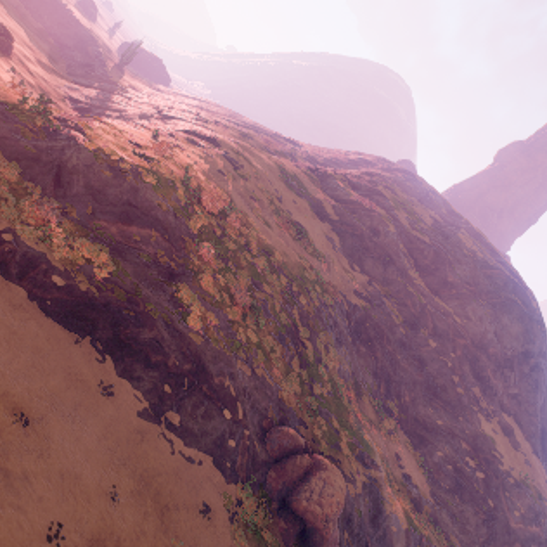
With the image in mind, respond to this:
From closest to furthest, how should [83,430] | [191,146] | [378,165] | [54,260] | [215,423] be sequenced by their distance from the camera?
[83,430] < [54,260] < [215,423] < [191,146] < [378,165]

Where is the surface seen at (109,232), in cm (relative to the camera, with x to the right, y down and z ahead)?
(-717, -184, 2359)

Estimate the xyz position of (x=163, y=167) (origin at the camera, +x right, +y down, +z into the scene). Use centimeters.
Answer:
(-582, -567, 2836)

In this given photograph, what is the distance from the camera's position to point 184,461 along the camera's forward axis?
68.2 ft

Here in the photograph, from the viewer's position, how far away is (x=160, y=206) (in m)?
26.3

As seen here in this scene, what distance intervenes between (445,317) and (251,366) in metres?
29.3

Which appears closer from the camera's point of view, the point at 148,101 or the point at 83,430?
the point at 83,430

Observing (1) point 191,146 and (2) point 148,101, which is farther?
(2) point 148,101

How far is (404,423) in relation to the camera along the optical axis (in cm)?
4020

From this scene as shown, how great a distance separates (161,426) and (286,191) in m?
26.9

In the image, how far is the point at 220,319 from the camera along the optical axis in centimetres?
2544

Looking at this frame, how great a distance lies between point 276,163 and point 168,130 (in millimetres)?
13007

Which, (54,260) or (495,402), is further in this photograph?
(495,402)

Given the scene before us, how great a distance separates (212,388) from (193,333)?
240cm

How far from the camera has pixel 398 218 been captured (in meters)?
55.9

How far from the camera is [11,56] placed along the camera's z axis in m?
42.1

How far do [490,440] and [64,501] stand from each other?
3801 cm

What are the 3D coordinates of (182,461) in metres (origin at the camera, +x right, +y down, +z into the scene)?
(-3.39, 6.77, 20.72)

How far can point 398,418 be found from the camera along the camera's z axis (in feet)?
132

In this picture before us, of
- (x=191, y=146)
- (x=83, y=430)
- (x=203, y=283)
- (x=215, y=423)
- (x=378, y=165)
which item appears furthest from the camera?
(x=378, y=165)

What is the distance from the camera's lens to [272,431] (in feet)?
82.2

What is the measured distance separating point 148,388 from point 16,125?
42.1ft

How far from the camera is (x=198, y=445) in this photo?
21.7m
